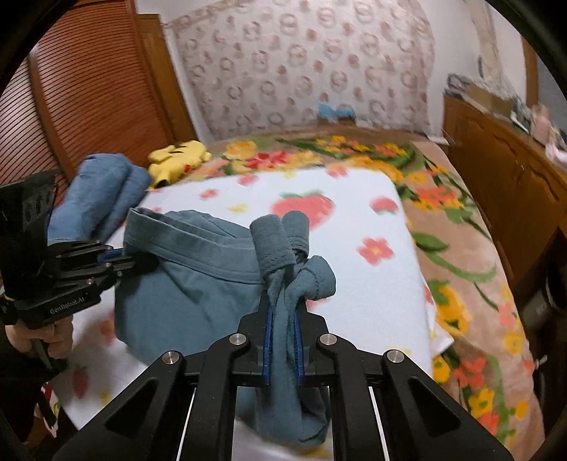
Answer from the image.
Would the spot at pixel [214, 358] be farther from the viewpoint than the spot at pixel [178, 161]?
no
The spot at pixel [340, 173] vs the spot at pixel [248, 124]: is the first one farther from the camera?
no
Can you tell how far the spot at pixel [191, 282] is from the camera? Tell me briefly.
170 mm, roughly.
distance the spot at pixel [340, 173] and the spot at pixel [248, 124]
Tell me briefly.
~1945 mm
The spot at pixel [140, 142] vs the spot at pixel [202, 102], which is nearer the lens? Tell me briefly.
Looks like the spot at pixel [140, 142].
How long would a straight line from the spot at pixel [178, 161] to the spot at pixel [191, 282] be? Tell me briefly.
1047 mm or so.
